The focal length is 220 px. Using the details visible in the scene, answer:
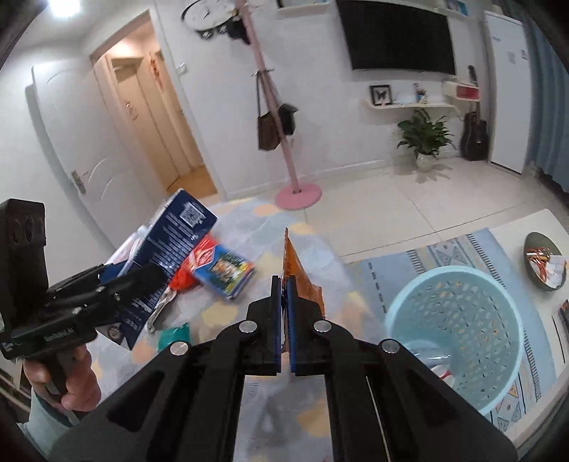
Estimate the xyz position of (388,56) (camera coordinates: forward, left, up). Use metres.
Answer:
(1.091, -0.777, 1.296)

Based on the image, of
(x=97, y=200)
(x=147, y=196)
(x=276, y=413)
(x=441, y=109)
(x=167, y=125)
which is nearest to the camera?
(x=276, y=413)

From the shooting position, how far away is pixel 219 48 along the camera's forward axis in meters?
1.106

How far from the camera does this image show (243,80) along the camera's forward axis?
51.00 inches

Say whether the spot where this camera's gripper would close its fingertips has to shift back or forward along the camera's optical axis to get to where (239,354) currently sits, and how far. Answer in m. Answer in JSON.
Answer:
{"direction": "back", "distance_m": 0.063}

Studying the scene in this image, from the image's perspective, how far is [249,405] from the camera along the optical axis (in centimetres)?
16.9

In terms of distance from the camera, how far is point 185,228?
143 mm

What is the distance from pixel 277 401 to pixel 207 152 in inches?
71.70

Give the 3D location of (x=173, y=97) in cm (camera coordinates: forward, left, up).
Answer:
(238.3, 155.3, 187.8)

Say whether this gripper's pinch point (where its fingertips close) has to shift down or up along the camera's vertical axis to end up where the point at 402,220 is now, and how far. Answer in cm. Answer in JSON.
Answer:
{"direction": "up", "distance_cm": 10.3}

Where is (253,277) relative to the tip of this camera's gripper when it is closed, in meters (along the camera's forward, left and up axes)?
(0.166, 0.043, -0.027)

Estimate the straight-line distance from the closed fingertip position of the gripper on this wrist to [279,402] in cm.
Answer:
13.7

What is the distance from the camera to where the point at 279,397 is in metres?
0.171

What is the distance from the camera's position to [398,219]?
127.3 cm

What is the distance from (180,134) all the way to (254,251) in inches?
123.38

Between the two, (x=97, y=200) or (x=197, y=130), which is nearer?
(x=97, y=200)

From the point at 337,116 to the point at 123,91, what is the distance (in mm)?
2556

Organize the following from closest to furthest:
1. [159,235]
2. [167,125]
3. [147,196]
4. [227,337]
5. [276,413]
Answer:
[227,337]
[159,235]
[276,413]
[147,196]
[167,125]

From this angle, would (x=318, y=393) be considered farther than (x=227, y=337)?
Yes

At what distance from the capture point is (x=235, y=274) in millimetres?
278

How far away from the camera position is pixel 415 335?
0.389m

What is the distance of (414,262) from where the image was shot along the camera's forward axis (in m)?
0.596

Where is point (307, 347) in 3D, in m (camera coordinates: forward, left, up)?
(0.071, -0.009, -0.043)

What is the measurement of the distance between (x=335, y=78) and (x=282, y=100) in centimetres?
44.5

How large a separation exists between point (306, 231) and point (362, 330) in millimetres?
172

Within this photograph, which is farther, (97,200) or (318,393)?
(97,200)

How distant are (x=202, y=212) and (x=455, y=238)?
0.810 m
